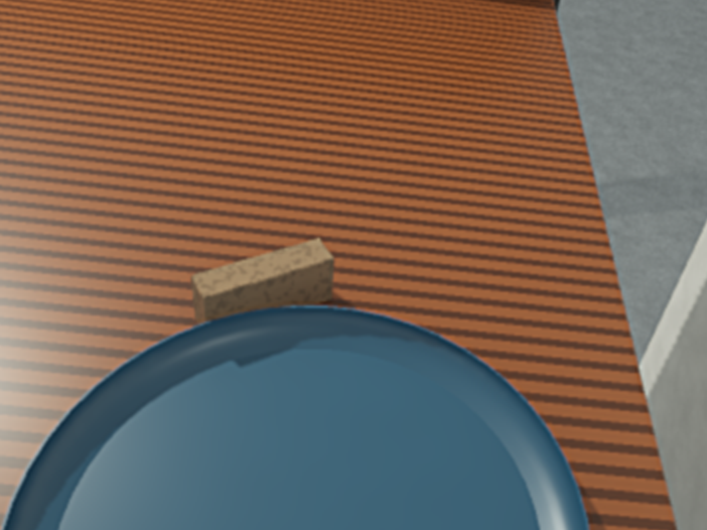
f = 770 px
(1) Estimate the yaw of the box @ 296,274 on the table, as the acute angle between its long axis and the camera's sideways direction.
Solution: 28 deg
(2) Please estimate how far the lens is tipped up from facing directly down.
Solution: 47 deg
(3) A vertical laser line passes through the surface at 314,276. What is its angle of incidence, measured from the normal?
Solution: 89 deg
